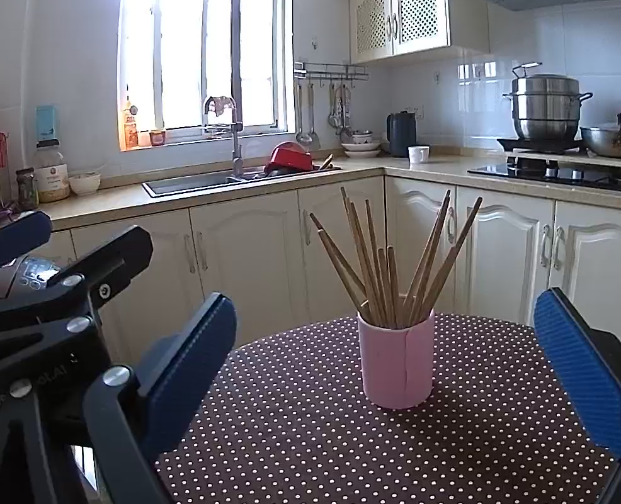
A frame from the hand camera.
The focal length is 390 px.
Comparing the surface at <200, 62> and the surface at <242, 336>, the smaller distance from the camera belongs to the surface at <242, 336>.
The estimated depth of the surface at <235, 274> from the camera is 1.42 meters.
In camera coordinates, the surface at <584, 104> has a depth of 1.24 meters.
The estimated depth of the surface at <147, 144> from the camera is 1.68 meters.
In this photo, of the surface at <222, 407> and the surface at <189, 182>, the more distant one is the surface at <189, 182>.
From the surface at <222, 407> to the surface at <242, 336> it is 1.09 meters.
